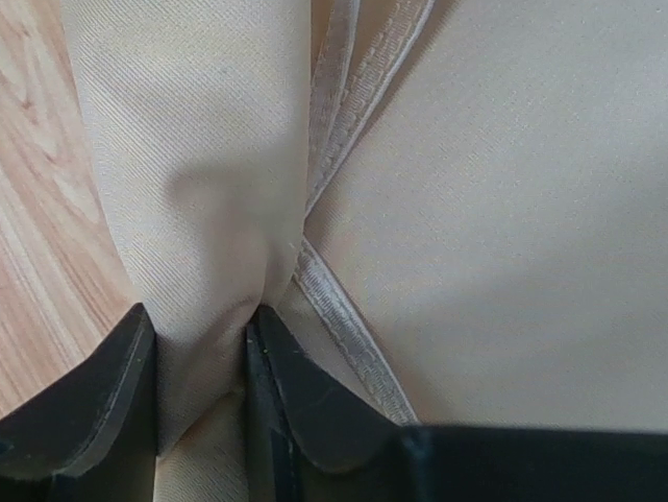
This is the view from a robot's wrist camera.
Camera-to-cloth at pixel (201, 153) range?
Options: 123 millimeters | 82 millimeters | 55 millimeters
123 millimeters
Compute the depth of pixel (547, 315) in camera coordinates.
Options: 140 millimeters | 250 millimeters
140 millimeters
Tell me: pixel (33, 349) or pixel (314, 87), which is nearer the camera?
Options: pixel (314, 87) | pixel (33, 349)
pixel (314, 87)
